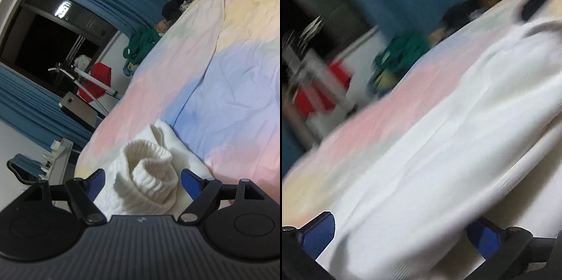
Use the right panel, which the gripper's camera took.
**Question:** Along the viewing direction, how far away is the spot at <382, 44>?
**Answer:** 180.3 centimetres

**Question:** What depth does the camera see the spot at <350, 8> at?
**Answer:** 179.1 centimetres

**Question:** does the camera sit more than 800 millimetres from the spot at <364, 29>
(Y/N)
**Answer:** Y

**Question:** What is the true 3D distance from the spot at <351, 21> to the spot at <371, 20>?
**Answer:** 32.8 centimetres

